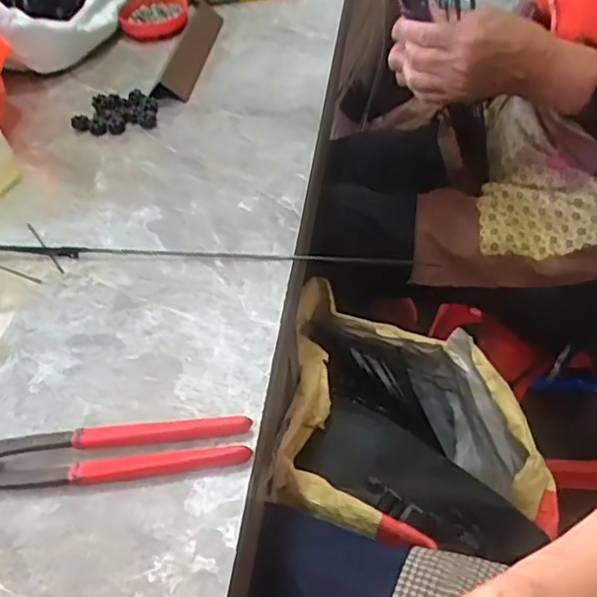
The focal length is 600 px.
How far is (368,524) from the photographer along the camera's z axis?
520mm

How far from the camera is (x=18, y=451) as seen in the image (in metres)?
0.37

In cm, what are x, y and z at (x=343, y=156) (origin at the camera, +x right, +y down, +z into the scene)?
(6.7, -21.0, 90.7)

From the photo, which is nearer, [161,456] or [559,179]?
[161,456]

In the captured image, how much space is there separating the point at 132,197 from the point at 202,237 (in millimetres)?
94

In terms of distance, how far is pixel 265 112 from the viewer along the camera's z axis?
677 mm

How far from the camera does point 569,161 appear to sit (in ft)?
2.37

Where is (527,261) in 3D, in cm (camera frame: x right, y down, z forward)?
(27.1, -4.4, 71.7)

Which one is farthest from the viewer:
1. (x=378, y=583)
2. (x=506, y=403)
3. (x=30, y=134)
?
(x=30, y=134)

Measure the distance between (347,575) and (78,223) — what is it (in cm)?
38.7

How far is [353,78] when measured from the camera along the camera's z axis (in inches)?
50.78

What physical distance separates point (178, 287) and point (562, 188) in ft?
1.62

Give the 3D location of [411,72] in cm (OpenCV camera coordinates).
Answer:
(10.7, -21.2, 58.2)

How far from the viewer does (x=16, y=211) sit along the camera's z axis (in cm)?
55.9

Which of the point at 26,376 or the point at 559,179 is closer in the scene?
the point at 26,376

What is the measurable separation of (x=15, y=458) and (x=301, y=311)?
16.25 inches

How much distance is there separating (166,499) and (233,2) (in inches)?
29.87

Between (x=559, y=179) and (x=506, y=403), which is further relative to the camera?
(x=559, y=179)

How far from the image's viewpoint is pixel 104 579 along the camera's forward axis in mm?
322

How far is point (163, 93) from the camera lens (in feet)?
2.17

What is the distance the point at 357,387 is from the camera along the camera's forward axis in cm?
76.2

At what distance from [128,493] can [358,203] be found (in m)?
0.49

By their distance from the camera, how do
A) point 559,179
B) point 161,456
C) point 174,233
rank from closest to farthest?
1. point 161,456
2. point 174,233
3. point 559,179
